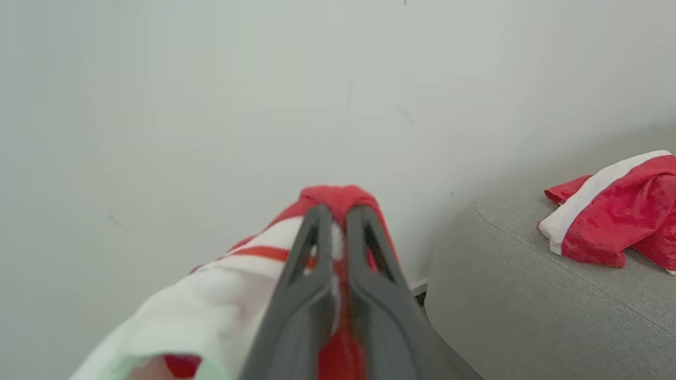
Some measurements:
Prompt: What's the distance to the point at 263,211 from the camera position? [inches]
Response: Around 23.4 in

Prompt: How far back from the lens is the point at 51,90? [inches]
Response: Around 15.9 in

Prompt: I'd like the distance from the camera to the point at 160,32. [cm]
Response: Around 43.4 cm

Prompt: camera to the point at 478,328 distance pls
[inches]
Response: Around 24.3 in

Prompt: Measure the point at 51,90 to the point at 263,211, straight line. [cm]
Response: Around 28.9 cm

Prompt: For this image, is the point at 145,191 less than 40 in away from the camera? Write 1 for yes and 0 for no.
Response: 1

